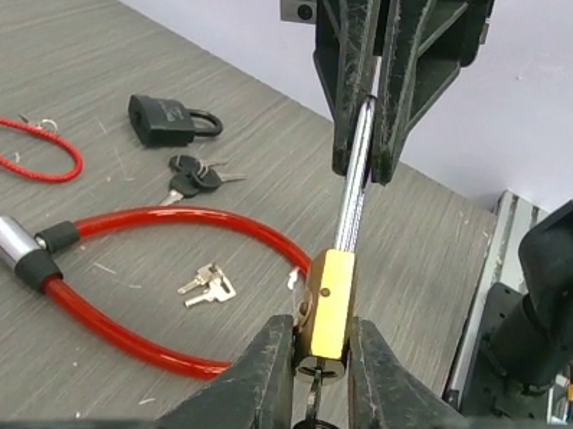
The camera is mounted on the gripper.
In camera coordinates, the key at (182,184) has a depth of 50.2cm.
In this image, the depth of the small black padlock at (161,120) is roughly 52.4cm.
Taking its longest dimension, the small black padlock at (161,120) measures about 8.8cm.
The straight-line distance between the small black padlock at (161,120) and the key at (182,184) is 7.2cm.
